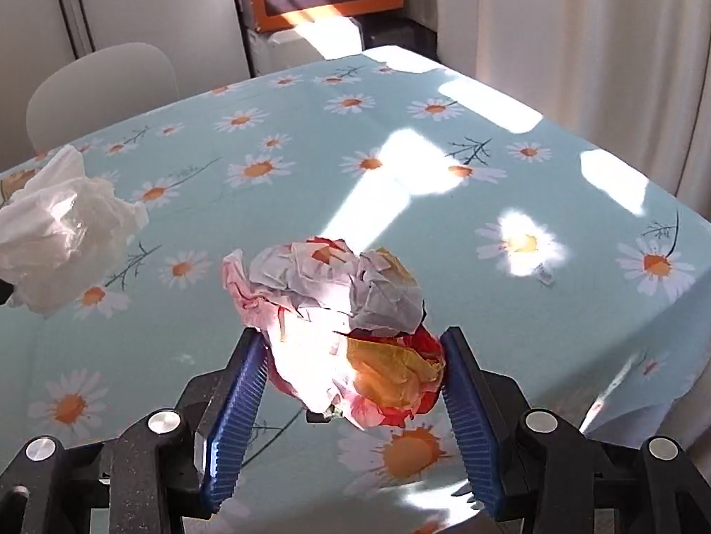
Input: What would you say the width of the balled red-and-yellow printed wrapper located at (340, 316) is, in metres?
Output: Roughly 0.042 metres.
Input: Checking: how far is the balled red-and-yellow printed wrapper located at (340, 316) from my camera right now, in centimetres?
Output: 10.2 centimetres or so.
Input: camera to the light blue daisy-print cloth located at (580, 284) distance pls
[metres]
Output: The light blue daisy-print cloth located at (580, 284) sits about 0.237 metres away.
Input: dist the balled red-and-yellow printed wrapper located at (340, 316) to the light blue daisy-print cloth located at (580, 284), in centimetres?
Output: They're about 19.9 centimetres apart.
